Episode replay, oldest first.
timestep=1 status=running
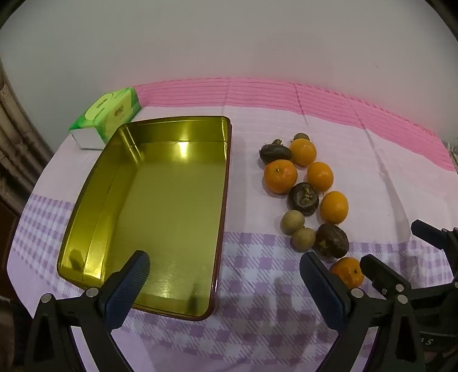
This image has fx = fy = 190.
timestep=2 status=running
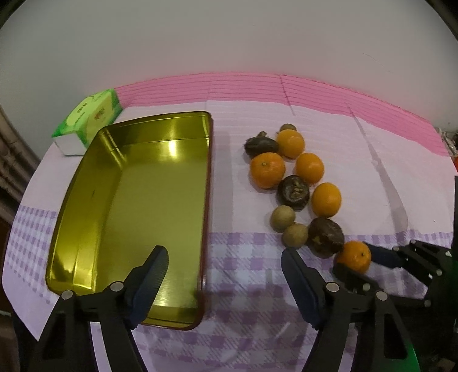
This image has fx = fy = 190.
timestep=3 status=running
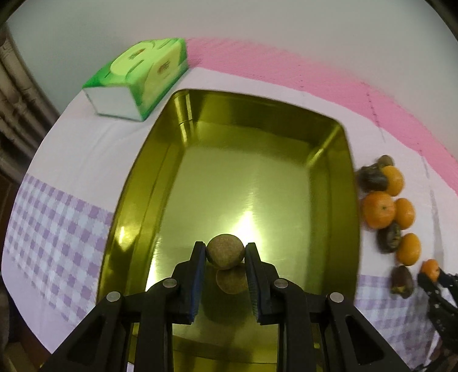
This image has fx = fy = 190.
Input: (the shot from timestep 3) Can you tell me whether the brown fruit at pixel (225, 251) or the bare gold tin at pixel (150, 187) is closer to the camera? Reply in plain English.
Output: The brown fruit, by the look of it.
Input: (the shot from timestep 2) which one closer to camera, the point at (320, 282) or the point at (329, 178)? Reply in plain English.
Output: It's the point at (320, 282).
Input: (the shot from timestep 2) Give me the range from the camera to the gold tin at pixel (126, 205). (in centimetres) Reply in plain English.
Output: Close to 20.8cm.
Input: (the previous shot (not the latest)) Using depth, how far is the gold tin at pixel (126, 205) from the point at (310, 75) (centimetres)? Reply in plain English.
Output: Around 48.7cm.
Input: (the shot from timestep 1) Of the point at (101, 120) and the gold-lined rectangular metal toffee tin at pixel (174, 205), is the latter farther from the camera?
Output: No
